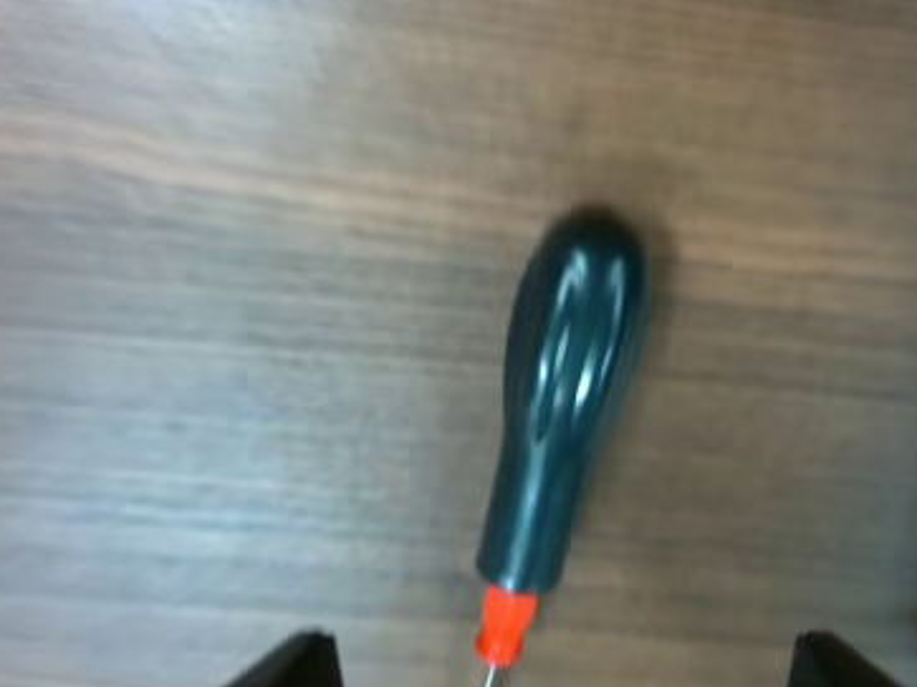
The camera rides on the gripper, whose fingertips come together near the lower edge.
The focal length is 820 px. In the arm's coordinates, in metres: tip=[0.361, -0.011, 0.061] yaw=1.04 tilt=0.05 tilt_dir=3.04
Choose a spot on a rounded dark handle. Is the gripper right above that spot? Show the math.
Rounded dark handle: pixel (579, 322)
Where the gripper would land: (574, 441)
Offset right in the picture: about 0.001 m
Offset up in the picture: about 0.024 m
Picture right, in the arm's axes = (cos(yaw), sin(yaw)) = (cos(1.04), sin(1.04)) = (0.506, 0.862)
Picture up, in the arm's axes = (-sin(yaw), cos(yaw)) = (-0.862, 0.506)
Move = offset right * picture right + offset up * picture up = 0.001 * (0.506, 0.862) + 0.024 * (-0.862, 0.506) = (-0.020, 0.013) m
Target = tip + move = (0.361, -0.011) + (-0.020, 0.013) = (0.341, 0.002) m
Length of the move = sqrt((-0.020)^2 + 0.013^2) = 0.024 m
Lined up (within 0.02 m)? 0.024 >= 0.02, so no
